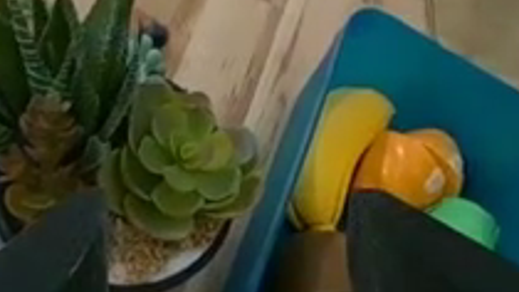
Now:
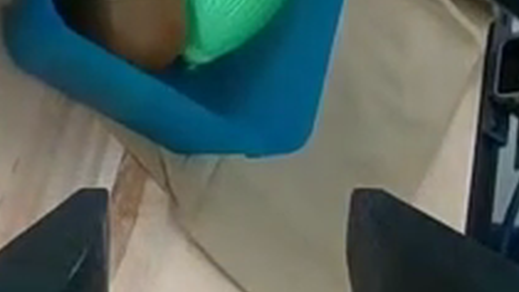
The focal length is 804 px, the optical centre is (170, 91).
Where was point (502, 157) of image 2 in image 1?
out of view
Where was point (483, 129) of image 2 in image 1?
out of view
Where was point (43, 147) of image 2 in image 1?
out of view
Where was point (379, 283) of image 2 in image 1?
on the gripper
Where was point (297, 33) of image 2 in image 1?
out of view
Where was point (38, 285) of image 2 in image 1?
on the gripper
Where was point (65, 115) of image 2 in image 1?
out of view
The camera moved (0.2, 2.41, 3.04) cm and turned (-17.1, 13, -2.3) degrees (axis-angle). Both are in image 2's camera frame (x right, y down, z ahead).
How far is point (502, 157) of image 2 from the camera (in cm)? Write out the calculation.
Same point in image 1: out of view, so can't triangulate
Depth by eye ≈ 50.7 cm
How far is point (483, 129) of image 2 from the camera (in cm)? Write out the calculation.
Same point in image 1: out of view, so can't triangulate
Depth by eye ≈ 50.1 cm
